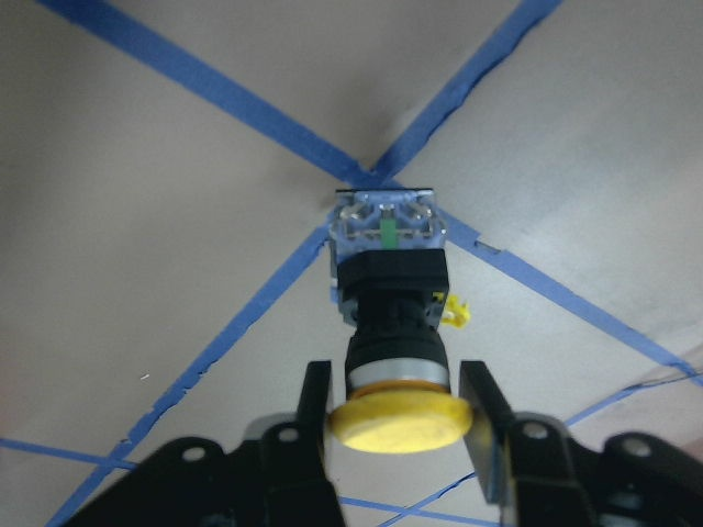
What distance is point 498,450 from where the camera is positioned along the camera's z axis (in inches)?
4.48

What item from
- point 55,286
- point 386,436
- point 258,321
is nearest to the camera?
point 386,436

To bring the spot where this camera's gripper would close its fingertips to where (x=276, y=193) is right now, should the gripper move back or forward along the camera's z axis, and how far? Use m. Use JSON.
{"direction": "forward", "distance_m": 0.025}

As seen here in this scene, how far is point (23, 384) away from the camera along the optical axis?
0.790ft

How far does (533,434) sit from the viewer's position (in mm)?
108

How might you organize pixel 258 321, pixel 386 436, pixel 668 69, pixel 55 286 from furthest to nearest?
pixel 258 321 > pixel 55 286 > pixel 668 69 > pixel 386 436

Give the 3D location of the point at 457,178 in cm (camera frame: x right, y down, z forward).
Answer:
(3.6, -3.1, 19.0)

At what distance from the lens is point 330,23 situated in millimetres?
146

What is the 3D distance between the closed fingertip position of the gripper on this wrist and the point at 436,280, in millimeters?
38

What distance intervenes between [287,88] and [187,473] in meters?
0.111

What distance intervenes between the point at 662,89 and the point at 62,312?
0.797ft

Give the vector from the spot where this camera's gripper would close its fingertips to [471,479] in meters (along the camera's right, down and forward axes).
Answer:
(0.075, 0.130, 0.237)

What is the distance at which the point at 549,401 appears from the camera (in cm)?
32.4

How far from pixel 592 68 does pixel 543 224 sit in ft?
0.219

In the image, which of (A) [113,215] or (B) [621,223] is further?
(B) [621,223]

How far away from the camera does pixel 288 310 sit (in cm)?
22.9

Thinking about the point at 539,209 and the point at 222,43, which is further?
the point at 539,209

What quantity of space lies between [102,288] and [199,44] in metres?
0.110

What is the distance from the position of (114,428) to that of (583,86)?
0.277 m

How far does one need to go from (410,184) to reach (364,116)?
0.034 meters

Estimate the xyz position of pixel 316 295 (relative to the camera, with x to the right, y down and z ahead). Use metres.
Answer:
(-0.019, 0.015, 0.225)

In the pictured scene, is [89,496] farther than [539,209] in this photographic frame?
Yes

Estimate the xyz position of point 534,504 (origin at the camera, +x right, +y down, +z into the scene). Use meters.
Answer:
(0.027, 0.038, 0.080)

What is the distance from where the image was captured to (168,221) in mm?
186

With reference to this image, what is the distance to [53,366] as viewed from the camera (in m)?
0.235

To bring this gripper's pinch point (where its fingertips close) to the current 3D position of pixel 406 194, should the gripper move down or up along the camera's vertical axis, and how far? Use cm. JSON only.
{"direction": "up", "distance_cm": 6.0}

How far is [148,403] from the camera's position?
0.266m
